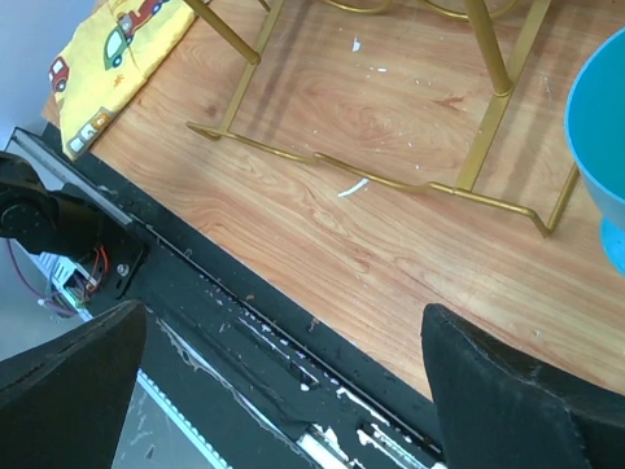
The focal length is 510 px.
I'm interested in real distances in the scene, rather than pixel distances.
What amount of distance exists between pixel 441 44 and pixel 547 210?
0.167 m

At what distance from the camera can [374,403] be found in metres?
0.389

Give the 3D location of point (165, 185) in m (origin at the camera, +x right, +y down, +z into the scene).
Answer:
(-0.163, -0.054, 0.558)

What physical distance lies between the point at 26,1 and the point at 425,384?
74.2 cm

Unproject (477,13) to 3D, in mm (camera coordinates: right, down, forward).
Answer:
(87, -116, 269)

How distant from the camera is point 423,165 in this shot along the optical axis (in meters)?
0.400

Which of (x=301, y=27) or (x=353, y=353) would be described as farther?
(x=301, y=27)

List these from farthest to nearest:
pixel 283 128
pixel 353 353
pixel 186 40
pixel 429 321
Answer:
pixel 186 40, pixel 283 128, pixel 353 353, pixel 429 321

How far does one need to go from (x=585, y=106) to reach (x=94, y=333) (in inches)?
7.51

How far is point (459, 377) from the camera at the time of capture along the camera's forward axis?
11.5 centimetres

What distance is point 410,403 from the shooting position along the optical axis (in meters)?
0.374

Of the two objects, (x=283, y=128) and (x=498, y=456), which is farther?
(x=283, y=128)

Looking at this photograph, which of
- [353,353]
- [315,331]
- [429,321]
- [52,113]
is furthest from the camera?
[52,113]

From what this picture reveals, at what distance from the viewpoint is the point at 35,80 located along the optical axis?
2.505ft

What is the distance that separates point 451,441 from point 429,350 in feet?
0.089

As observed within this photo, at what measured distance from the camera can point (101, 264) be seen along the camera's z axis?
0.567 metres

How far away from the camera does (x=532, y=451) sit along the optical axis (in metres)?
0.079

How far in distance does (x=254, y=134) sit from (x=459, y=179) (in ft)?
0.792

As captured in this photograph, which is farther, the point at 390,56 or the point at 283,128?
the point at 283,128

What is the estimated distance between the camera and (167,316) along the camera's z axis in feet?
1.655

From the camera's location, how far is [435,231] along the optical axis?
381 millimetres

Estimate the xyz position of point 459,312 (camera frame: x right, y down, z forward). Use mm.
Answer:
(104, 56, 357)

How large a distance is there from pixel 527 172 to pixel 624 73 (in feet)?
0.529
